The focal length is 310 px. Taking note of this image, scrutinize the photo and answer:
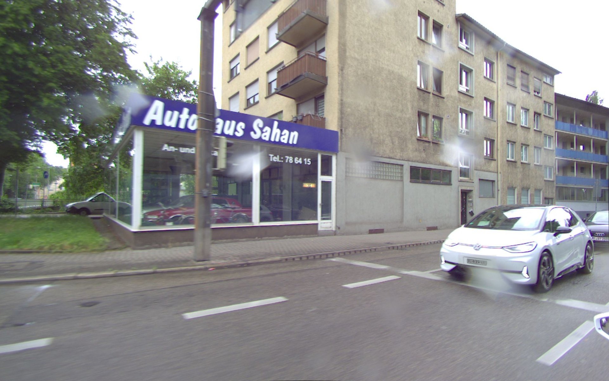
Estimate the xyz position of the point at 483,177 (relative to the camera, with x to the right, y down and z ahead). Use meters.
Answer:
(12.53, -1.06, 22.12)

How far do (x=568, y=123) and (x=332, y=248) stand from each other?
117 feet

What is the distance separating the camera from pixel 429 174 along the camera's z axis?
1834cm

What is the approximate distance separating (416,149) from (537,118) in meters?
17.2

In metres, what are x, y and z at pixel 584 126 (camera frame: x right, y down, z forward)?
(30.23, -6.97, 34.05)

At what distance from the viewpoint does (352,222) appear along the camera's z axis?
47.8 ft

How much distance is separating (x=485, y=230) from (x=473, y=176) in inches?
677

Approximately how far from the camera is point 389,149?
1610 centimetres

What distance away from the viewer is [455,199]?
1984 cm

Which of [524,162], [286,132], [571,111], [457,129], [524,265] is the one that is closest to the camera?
[524,265]

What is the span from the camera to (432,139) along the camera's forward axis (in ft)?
60.7

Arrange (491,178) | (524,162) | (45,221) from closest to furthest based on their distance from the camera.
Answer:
(45,221) → (491,178) → (524,162)

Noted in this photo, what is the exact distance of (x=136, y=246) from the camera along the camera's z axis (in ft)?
30.2

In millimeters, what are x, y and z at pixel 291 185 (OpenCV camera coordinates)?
(-806, -384, 17020)

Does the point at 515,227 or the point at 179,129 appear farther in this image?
the point at 179,129

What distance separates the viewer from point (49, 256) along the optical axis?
8187 mm

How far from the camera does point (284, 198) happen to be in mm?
17012

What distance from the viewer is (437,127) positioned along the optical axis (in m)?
19.1

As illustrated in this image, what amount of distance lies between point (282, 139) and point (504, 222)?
8303 millimetres

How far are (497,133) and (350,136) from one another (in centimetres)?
1542

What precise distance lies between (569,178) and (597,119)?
38.7ft

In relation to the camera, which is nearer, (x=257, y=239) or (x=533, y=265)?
(x=533, y=265)

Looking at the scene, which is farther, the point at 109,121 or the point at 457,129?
the point at 457,129
